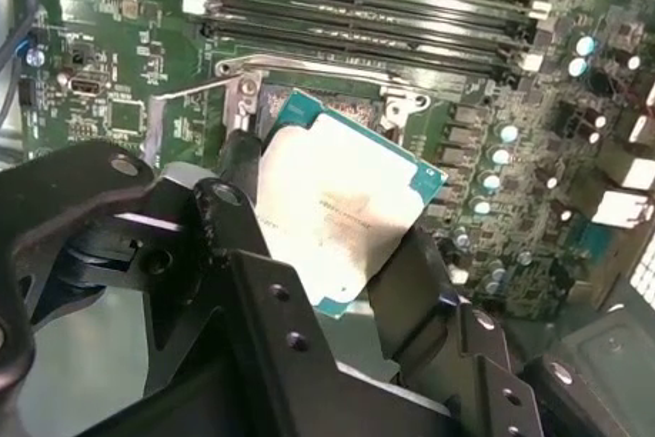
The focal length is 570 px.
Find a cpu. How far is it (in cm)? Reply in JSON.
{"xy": [340, 217], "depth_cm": 14.3}
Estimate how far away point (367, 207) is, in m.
0.142
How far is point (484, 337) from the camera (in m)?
0.113
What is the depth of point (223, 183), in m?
0.118
